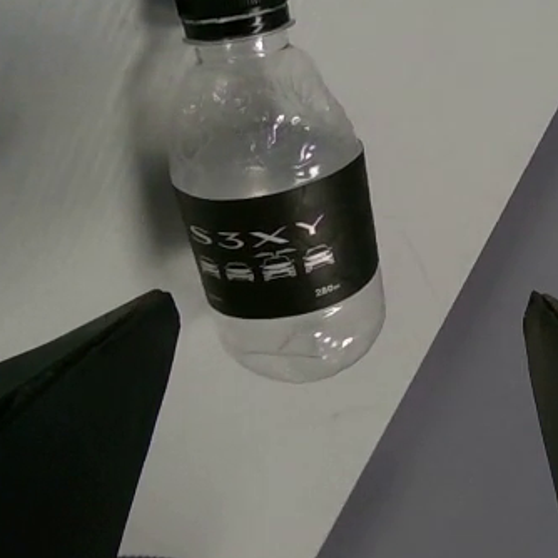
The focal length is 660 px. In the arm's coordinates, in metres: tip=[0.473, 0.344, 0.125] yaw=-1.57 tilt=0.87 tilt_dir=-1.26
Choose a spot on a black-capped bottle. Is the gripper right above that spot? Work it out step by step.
Black-capped bottle: at (273, 214)
Going straight down, the gripper lands at: (181, 195)
Offset right in the image ≈ 0.013 m
Offset up in the image ≈ -0.002 m
Image right, in the arm's axes = (cos(yaw), sin(yaw)) = (cos(-1.57), sin(-1.57)) = (0.001, -1.000)
Image up, in the arm's axes = (-sin(yaw), cos(yaw)) = (1.000, 0.001)
Move = offset right * image right + offset up * image up = 0.013 * (0.001, -1.000) + (-0.002) * (1.000, 0.001) = (-0.002, -0.013) m
Target = tip + move = (0.473, 0.344) + (-0.002, -0.013) = (0.471, 0.331) m
Length of the move = sqrt((-0.002)^2 + (-0.013)^2) = 0.013 m
Lined up (within 0.02 m)? 0.013 < 0.02, so yes
